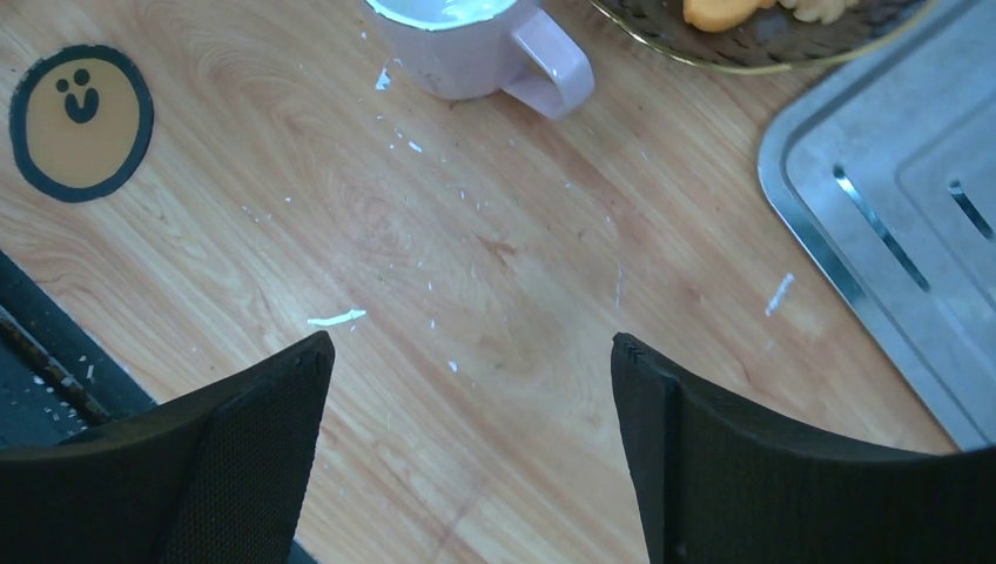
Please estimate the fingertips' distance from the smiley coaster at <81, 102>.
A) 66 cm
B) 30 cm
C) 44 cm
B
